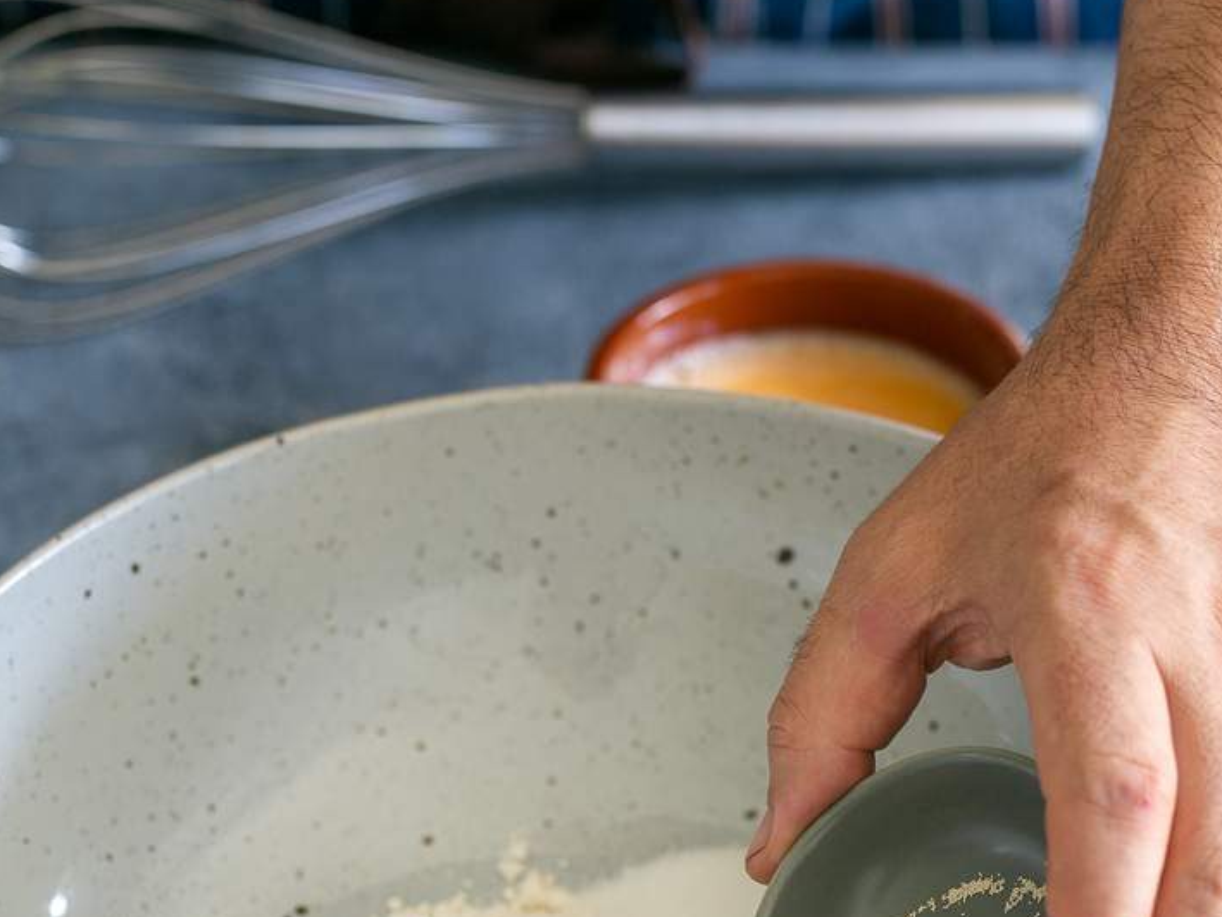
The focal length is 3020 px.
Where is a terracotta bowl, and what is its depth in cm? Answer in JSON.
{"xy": [810, 309], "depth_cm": 74.7}
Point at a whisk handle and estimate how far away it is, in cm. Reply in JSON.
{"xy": [857, 126], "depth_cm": 85.3}
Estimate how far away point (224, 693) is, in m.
0.667
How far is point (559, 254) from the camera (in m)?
0.853
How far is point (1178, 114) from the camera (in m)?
0.579
